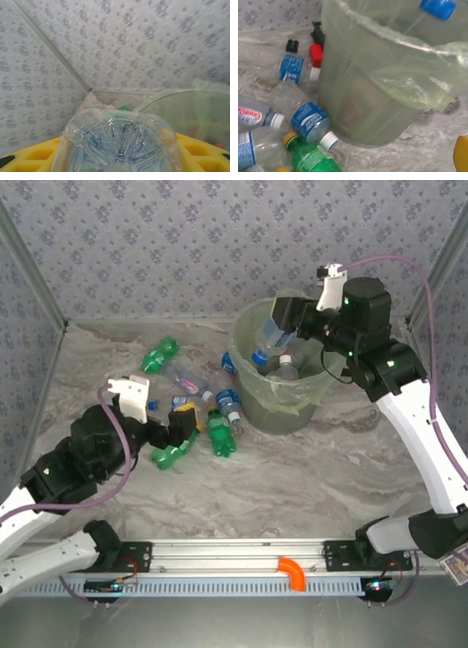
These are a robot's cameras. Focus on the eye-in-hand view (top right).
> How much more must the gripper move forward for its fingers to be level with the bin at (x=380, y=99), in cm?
21.8 cm.
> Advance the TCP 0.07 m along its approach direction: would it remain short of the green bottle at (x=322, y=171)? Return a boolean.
True
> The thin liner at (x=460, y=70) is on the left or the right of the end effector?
Right.
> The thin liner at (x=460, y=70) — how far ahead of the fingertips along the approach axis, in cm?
15.9 cm.
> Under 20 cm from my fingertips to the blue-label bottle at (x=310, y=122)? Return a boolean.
False
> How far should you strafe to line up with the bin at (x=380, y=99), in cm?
Right by 6.2 cm.
